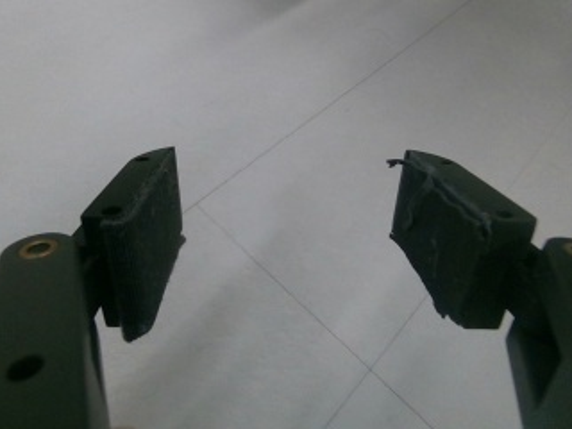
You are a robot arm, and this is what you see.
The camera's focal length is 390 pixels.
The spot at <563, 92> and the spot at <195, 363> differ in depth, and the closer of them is the spot at <195, 363>.
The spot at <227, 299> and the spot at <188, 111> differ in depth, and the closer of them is the spot at <227, 299>.
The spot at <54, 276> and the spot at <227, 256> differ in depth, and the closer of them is the spot at <54, 276>.
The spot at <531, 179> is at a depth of 193 mm.
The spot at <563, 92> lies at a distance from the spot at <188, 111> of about 213 mm.
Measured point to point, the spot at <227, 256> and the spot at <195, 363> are 41 mm apart.
